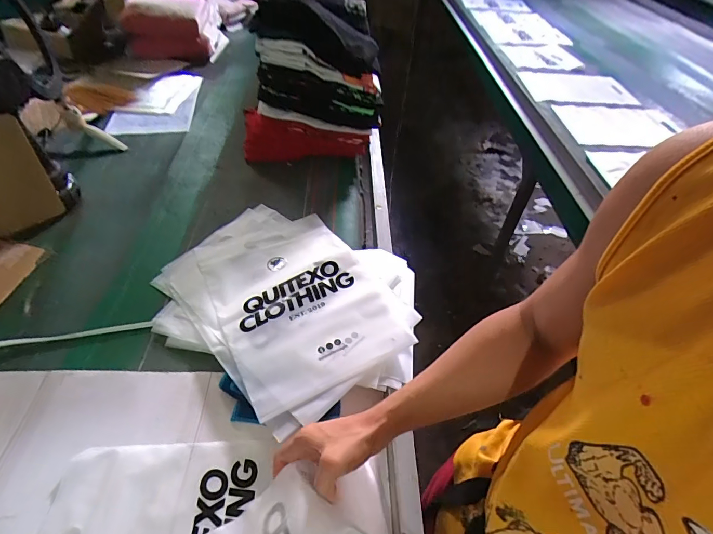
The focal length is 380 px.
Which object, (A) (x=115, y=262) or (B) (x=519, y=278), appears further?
(B) (x=519, y=278)

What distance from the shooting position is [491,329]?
441mm

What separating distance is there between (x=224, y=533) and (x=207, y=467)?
81 millimetres

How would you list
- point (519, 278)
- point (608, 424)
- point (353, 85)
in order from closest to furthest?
1. point (608, 424)
2. point (353, 85)
3. point (519, 278)

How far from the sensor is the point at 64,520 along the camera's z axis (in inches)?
17.10

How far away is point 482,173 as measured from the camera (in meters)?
2.473

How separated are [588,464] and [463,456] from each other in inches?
11.99

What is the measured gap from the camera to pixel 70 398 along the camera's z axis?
1.729ft

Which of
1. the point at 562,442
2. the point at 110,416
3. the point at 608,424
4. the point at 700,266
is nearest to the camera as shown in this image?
the point at 700,266

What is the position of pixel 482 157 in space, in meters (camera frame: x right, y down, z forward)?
(0.834, -0.727, 2.537)

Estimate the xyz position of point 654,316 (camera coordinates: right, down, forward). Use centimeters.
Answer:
(17.2, 2.8, 22.1)

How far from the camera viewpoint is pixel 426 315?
1.682 metres

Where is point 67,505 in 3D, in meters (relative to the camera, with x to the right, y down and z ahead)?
(-0.335, 0.277, 0.444)

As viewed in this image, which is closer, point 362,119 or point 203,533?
point 203,533

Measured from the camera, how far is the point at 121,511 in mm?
443

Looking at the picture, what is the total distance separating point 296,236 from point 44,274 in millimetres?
440

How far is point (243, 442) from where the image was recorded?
501 millimetres

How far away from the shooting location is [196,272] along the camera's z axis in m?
0.666

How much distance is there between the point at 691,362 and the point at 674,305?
3.2 centimetres

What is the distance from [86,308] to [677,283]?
746mm

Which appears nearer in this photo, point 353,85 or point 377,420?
point 377,420

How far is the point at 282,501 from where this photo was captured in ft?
1.329

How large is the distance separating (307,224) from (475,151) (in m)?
2.114
